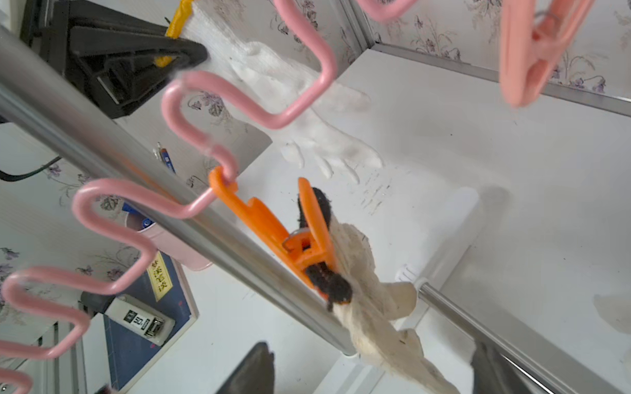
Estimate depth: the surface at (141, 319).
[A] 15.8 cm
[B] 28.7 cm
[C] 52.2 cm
C
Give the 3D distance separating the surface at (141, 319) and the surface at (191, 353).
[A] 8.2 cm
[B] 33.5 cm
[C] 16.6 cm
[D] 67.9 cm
A
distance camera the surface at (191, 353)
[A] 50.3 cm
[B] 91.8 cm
A
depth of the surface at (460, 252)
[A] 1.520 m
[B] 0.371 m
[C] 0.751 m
B
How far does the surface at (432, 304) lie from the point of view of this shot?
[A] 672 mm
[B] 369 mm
B
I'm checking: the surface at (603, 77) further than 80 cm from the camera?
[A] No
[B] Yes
A
